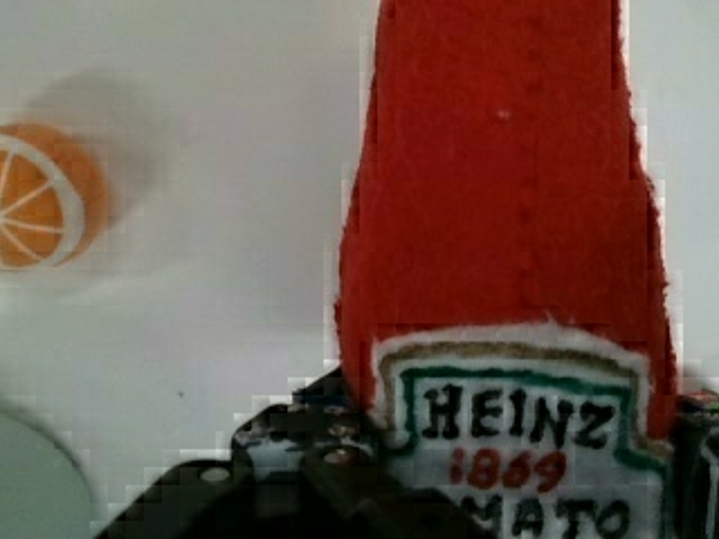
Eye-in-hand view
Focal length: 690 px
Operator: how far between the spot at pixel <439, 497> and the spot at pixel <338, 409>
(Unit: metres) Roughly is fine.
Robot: 0.04
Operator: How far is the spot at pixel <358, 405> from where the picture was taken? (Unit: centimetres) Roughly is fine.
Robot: 13
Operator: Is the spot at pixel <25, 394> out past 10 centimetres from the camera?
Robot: Yes
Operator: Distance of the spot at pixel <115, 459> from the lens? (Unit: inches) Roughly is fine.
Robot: 10
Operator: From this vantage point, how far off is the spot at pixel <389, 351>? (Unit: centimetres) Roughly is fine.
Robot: 12
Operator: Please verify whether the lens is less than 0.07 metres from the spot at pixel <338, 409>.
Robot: No
